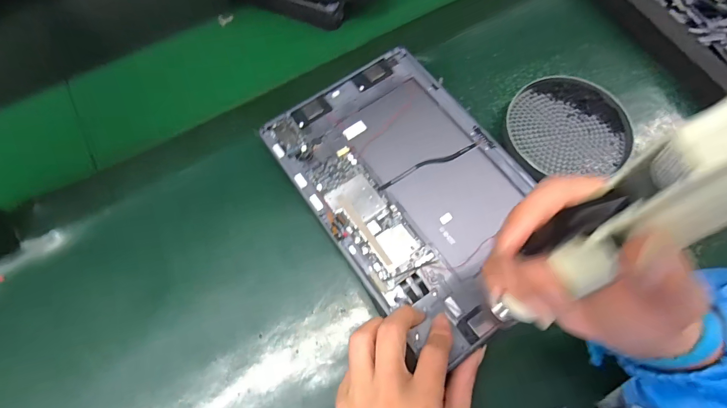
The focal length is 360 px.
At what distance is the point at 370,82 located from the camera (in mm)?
351

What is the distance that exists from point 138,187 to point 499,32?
15.88 inches

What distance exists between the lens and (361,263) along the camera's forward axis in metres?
0.291

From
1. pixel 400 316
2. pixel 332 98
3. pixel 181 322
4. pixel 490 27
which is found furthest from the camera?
pixel 490 27

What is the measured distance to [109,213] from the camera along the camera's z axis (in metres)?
0.324

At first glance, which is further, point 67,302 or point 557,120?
point 557,120

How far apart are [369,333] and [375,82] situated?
0.761 ft

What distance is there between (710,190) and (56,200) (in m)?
0.449

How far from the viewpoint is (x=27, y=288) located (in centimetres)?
31.4

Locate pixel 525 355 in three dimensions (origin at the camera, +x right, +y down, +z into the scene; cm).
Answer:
(14.3, 13.3, 31.8)

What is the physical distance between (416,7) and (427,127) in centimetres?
32.0

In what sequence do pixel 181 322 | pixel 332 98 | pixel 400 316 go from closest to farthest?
pixel 400 316
pixel 181 322
pixel 332 98

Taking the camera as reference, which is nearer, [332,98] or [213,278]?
[213,278]

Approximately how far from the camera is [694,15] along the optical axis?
14.98 inches

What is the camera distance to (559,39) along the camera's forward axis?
39.8 cm

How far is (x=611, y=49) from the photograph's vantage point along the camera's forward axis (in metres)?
0.387

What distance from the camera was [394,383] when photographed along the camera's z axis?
8.66 inches

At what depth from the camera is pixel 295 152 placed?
1.068 feet

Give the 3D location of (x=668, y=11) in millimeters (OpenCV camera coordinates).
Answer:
(321, -203, 381)

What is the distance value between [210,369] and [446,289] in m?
0.200

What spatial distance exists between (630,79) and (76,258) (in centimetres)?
56.0

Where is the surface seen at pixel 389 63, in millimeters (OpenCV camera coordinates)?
(25, -139, 357)
